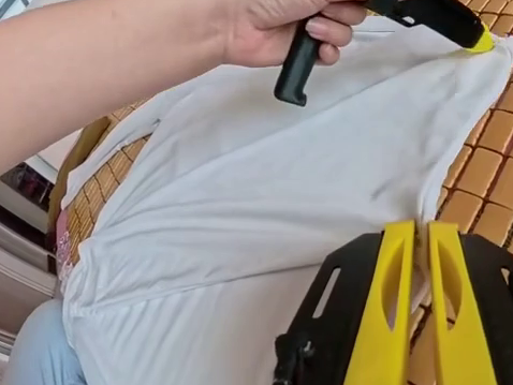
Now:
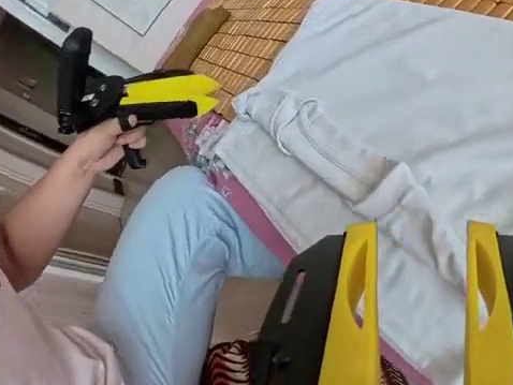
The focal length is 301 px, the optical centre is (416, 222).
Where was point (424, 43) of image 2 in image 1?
[181, 216]
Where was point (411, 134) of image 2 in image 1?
[155, 342]
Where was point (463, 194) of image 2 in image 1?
out of view
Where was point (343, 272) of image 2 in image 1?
moved
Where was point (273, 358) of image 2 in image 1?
on the gripper
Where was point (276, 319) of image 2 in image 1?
on the gripper
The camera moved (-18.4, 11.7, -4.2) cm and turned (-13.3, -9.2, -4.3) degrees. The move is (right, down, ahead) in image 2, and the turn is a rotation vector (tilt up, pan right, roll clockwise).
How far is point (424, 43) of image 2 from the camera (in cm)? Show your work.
Match in image 1: (181, 216)
Lens distortion: too large to triangulate
Depth ≈ 29.3 cm
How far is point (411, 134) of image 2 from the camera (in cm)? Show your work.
Match in image 1: (155, 342)
Lens distortion: too large to triangulate
Depth ≈ 27.2 cm
